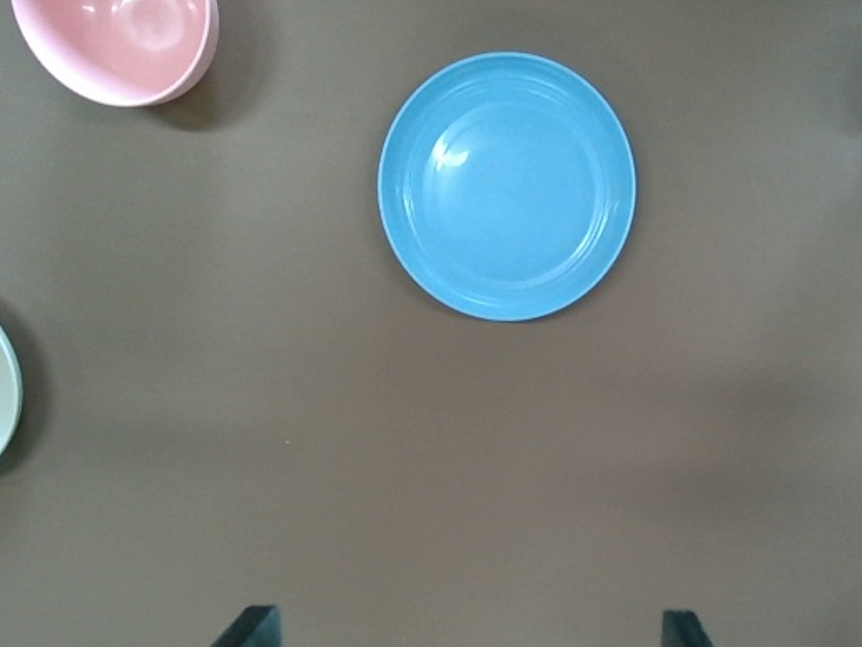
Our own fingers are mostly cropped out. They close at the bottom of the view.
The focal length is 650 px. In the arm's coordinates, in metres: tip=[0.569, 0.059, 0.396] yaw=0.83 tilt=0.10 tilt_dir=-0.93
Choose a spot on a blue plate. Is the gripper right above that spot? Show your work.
Blue plate: at (507, 169)
Going straight down, the gripper lands at: (511, 360)
Error right in the picture ≈ -0.001 m
Error up in the picture ≈ 0.155 m
Picture right, in the arm's axes = (cos(yaw), sin(yaw)) = (cos(0.83), sin(0.83)) = (0.675, 0.738)
Picture up, in the arm's axes = (-sin(yaw), cos(yaw)) = (-0.738, 0.675)
Move = error right × picture right + error up × picture up = -0.001 × (0.675, 0.738) + 0.155 × (-0.738, 0.675) = (-0.115, 0.104) m
New position = tip + move = (0.569, 0.059) + (-0.115, 0.104) = (0.454, 0.163) m
Length of the move = √((-0.115)² + 0.104²) = 0.155 m
Lined up (within 0.02 m)? 0.155 ≥ 0.02, so no
